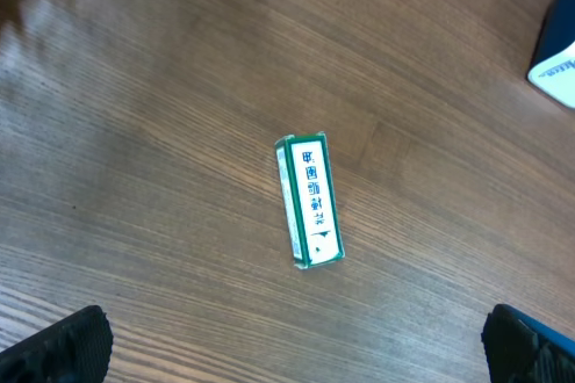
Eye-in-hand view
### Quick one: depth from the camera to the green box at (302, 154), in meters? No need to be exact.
0.27 meters, roughly.

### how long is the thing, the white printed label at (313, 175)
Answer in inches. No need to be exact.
Approximately 3 inches.

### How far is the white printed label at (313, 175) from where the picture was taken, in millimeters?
I'd estimate 273 millimeters.

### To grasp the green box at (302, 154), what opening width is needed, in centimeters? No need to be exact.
Best guess: 4 centimeters.

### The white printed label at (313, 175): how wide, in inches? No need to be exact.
I'd put it at 1 inch.

